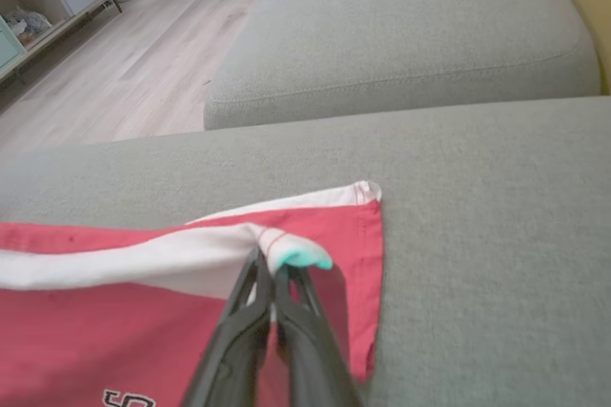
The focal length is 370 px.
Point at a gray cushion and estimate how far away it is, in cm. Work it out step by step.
Position in the image: (414, 16)
Edge pixels: (243, 30), (570, 1)
Size in the image = sqrt((570 - 243)**2 + (30 - 1)**2) = 328 px
Physical size ~ 50.9 cm
Distance = focal length * physical size / size in the image = 370 * 50.9 / 328 = 57.4 cm
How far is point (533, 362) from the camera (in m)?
0.18
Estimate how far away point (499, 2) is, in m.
0.49
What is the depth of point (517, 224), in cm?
23.8
